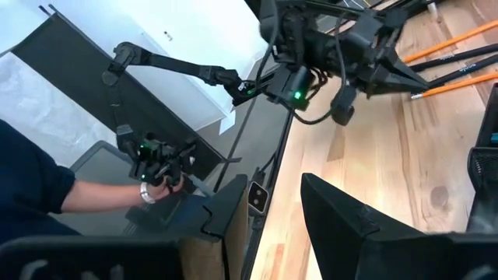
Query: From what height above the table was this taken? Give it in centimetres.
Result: 29.2 centimetres
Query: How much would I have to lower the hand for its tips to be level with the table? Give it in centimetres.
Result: 22.4 centimetres
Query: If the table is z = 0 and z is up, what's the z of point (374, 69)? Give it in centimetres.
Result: 8.1 centimetres
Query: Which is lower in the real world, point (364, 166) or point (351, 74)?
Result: Point (364, 166)
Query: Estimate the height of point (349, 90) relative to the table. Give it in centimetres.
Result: 8.6 centimetres
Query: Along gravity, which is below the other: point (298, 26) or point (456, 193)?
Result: Point (456, 193)
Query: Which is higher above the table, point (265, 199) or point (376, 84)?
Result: Point (376, 84)
